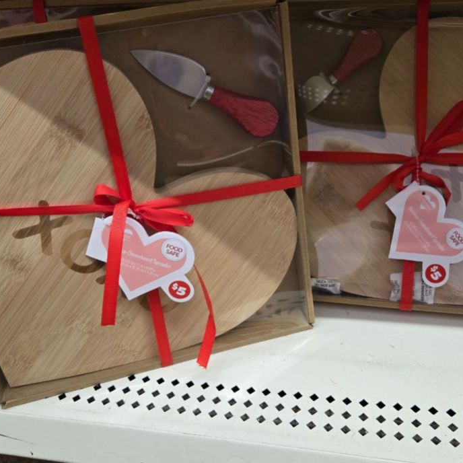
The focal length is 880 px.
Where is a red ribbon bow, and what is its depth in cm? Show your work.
Location: (145, 210)
Opposite edges: (93, 193), (192, 224)
Apparent span = √((192 − 93)² + (224 − 193)²) = 104 px
Physical span ≈ 6.7 cm
Depth = focal length × physical span ÷ apparent span = 880 × 6.7 ÷ 104 = 56.7 cm
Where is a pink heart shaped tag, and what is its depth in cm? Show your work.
Location: (147, 259)
Opposite edges: (91, 232), (192, 287)
Apparent span = √((192 − 91)² + (287 − 232)²) = 115 px
Physical span ≈ 7.6 cm
Depth = focal length × physical span ÷ apparent span = 880 × 7.6 ÷ 115 = 58.2 cm
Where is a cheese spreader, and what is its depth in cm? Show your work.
Location: (202, 89)
Opposite edges: (132, 50), (275, 126)
Apparent span = √((275 − 132)² + (126 − 50)²) = 162 px
Physical span ≈ 10.7 cm
Depth = focal length × physical span ÷ apparent span = 880 × 10.7 ÷ 162 = 58.1 cm
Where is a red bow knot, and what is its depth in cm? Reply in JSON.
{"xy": [436, 144], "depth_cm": 59.6}
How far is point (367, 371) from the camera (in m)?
0.595
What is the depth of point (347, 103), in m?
0.618
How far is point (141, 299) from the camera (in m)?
0.598
